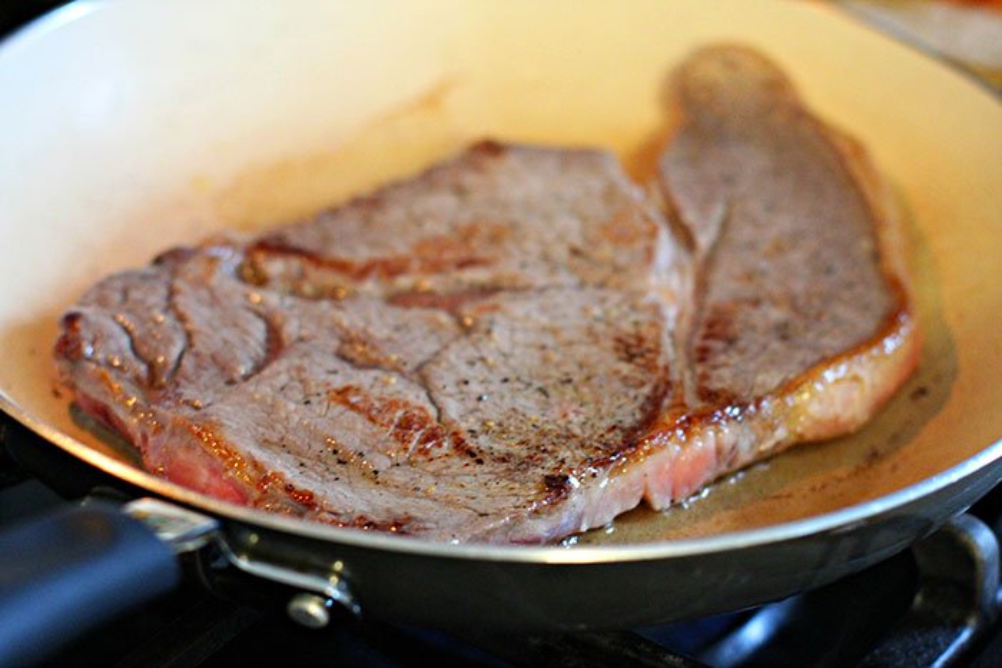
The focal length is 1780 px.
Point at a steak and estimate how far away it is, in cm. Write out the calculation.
Pixel: (521, 326)
Endpoints: (85, 405), (893, 262)
Span in pixels = √((893 - 85)² + (405 - 262)²) = 821 px
Real span ≈ 21.5 cm
Depth = focal length × real span / span in pixels = 1780 × 21.5 / 821 = 46.6 cm
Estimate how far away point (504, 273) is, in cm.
48.7
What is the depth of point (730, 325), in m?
0.481
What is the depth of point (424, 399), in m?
0.438
